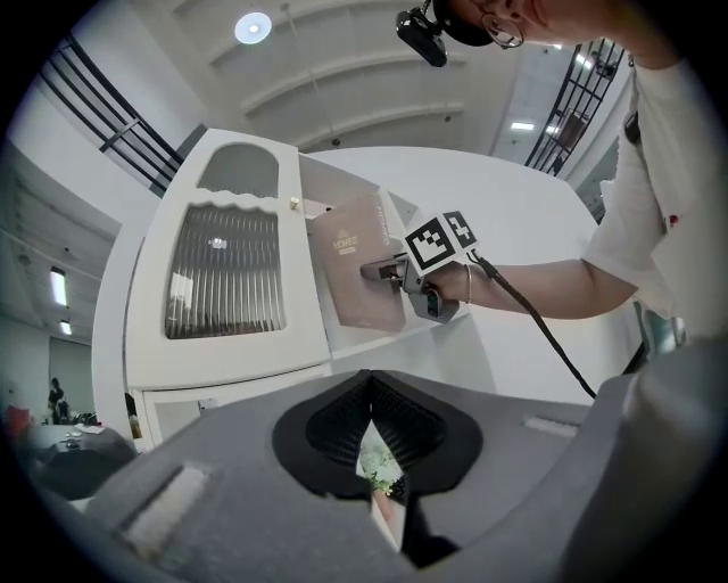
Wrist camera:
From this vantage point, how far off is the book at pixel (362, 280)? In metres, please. Roughly 0.354 metres
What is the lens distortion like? Strong fisheye curvature with dark corners
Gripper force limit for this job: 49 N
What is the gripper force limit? The gripper force limit is 49 N.
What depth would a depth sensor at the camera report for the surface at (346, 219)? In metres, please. Roughly 0.345 metres
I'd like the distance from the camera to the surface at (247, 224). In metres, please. Roughly 0.276 metres
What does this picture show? A person uses a hand-held gripper to hold a flat brownish-pink item at a white cabinet, seen from above another gripper's jaws.
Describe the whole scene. A person wearing glasses reaches toward a white cabinet with a ribbed glass door, using a hand-held gripper with black-and-white square markers to hold a flat brownish-pink item. The dark jaws of another gripper fill the bottom of the view. Behind them is a large indoor space with a white ceiling, dark railings and ceiling lights.
